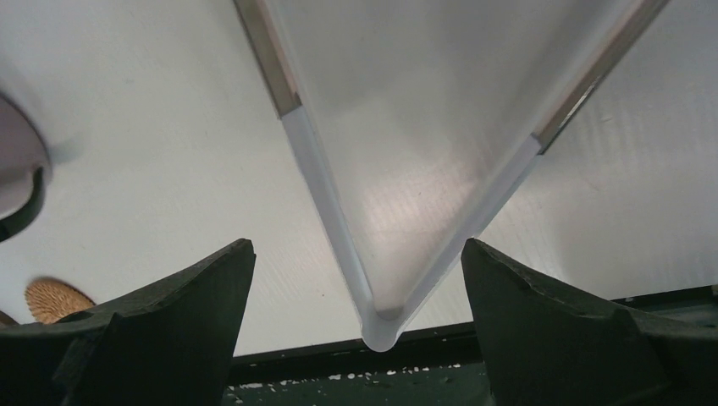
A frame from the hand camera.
**What's the depth of point (154, 201) in this frame?
[1] 40.2 cm
[2] 67.2 cm
[3] 24.1 cm**
[3] 24.1 cm

**Between point (687, 235) and point (154, 201), how far is it?
[1] 106.2 cm
[2] 69.1 cm
[3] 29.2 cm
[4] 44.9 cm**
[3] 29.2 cm

**What's the camera depth reading for point (231, 38)?
[1] 17.2 cm
[2] 28.4 cm
[3] 6.4 cm
[4] 10.5 cm**
[1] 17.2 cm

**Tell me how far it is between point (484, 50) and point (388, 25).
[1] 8.1 cm
[2] 16.3 cm
[3] 4.1 cm**
[3] 4.1 cm

**How far is point (564, 205) from me, looking through this camera?
[1] 16.6 cm
[2] 36.2 cm**
[1] 16.6 cm

**I'd like the distance from the camera to point (495, 68).
[1] 9.3 cm
[2] 36.9 cm
[3] 23.3 cm
[4] 14.7 cm**
[4] 14.7 cm

